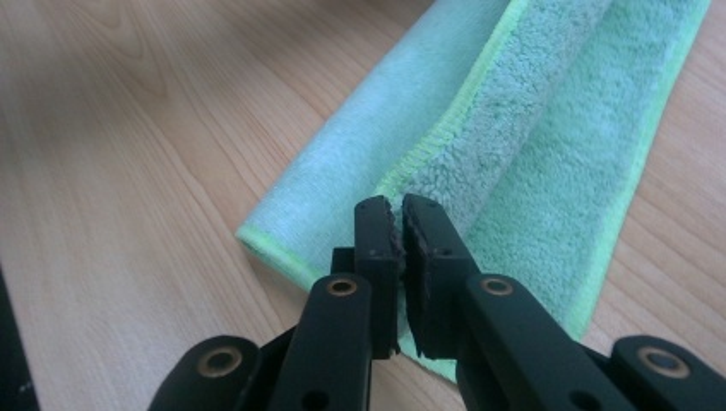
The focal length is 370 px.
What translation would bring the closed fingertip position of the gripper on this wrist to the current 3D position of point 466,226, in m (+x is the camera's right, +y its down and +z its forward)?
(0.028, 0.001, 0.018)

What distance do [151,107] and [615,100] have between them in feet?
0.77

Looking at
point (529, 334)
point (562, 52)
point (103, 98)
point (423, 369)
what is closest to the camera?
point (529, 334)

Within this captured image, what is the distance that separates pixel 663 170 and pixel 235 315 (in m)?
0.19

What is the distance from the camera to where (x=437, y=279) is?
0.07m

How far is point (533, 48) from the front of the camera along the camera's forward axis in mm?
150

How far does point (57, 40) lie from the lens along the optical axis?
0.24 meters

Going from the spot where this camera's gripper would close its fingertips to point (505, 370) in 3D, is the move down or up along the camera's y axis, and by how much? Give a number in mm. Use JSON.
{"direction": "down", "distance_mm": 18}

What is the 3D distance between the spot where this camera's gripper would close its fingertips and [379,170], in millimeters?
58

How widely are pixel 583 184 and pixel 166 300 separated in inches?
7.01

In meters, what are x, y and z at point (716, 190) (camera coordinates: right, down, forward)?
(0.145, -0.006, 0.151)

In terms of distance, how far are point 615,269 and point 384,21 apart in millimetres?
173

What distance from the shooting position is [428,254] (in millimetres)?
76

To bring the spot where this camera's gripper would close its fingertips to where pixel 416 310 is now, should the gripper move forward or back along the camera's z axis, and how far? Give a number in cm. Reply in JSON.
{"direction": "back", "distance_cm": 3.0}

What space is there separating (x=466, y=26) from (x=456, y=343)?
17.6 centimetres

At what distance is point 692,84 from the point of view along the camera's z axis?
6.96 inches

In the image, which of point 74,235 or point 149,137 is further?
point 149,137

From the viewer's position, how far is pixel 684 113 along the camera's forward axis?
0.17m

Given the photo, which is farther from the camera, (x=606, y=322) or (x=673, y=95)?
(x=673, y=95)

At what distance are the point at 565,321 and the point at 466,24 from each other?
15.3 centimetres

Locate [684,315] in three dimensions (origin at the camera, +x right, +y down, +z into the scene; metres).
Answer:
(0.114, 0.039, 0.131)

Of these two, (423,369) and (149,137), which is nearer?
(423,369)

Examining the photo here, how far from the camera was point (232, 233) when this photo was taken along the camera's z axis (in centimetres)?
16.1

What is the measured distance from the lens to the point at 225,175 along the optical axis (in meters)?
0.18

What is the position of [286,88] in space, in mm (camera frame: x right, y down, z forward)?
(-40, -62, 198)

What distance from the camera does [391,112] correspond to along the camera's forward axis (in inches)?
7.04

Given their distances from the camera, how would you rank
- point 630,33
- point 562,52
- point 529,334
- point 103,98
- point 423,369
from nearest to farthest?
point 529,334
point 423,369
point 562,52
point 630,33
point 103,98
